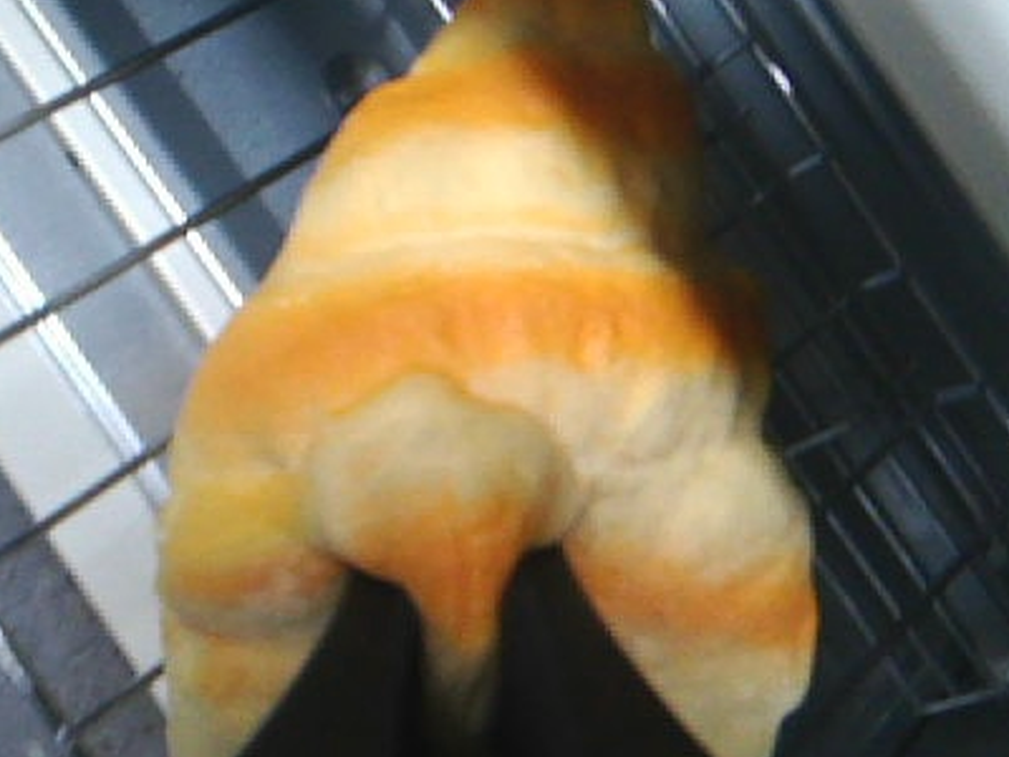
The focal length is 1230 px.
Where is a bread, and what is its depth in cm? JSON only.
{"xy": [493, 357], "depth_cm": 11.0}
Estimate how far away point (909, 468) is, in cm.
27.2
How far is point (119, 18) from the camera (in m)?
0.21
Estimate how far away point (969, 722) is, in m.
0.24
